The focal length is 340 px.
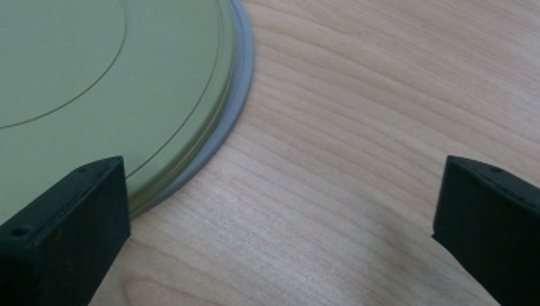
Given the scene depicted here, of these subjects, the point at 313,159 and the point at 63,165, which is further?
the point at 313,159

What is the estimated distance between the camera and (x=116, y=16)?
0.126 m

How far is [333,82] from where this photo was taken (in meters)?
0.141

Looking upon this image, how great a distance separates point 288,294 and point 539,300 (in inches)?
2.37

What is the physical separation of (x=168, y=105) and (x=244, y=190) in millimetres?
38

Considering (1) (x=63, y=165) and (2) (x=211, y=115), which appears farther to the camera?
(2) (x=211, y=115)

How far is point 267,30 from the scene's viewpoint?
5.95 inches

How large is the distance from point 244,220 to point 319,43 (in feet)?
0.281

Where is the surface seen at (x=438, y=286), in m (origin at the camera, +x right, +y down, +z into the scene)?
(0.052, 0.041, 0.109)

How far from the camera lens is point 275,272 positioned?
0.348ft

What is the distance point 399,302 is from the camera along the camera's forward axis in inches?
4.16

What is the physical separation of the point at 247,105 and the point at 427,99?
74mm

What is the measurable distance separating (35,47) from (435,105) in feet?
0.477

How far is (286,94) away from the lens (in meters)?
0.136

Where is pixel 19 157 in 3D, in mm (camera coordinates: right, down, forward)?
(-66, 1, 86)

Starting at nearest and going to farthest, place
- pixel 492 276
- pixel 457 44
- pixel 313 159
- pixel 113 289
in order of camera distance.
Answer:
1. pixel 492 276
2. pixel 113 289
3. pixel 313 159
4. pixel 457 44

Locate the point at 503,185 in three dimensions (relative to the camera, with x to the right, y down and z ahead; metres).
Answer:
(0.048, 0.007, 0.073)

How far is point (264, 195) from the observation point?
117 mm

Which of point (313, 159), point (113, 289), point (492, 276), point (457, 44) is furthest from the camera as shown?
point (457, 44)

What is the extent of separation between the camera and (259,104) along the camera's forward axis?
0.133 m

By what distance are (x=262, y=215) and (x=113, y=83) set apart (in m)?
0.067

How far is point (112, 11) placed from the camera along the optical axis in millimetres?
126

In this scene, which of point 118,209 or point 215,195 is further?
point 215,195
